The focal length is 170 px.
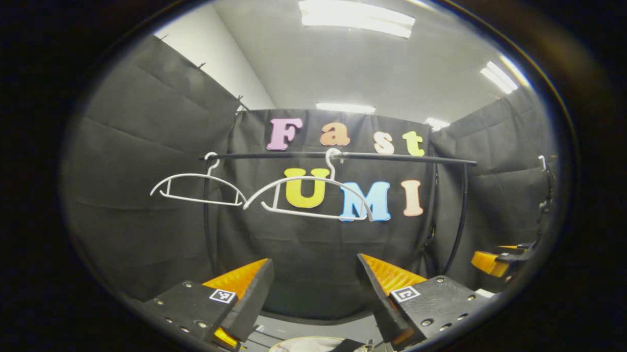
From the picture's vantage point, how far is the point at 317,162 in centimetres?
121.3

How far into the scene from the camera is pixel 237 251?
3.178 feet

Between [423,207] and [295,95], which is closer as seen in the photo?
[423,207]

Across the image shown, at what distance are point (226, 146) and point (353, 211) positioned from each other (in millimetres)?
1184

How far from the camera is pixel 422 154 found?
120.8cm

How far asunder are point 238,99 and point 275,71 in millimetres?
1359

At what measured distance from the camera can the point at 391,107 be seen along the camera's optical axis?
2.732 metres

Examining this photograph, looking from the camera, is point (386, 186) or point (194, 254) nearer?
point (194, 254)

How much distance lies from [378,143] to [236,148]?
117.6cm

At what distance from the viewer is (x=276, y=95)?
9.177 ft

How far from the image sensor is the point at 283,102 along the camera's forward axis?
120.57 inches

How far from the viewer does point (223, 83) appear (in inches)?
52.69

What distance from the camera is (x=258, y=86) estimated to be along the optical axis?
7.287 ft

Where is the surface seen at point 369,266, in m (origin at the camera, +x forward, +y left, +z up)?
(0.129, -0.054, -0.099)

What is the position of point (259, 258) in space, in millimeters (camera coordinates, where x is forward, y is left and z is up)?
(968, 378, -662)

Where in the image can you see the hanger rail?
(344,157)

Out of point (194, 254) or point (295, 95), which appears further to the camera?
point (295, 95)

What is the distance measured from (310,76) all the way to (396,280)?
2940 millimetres
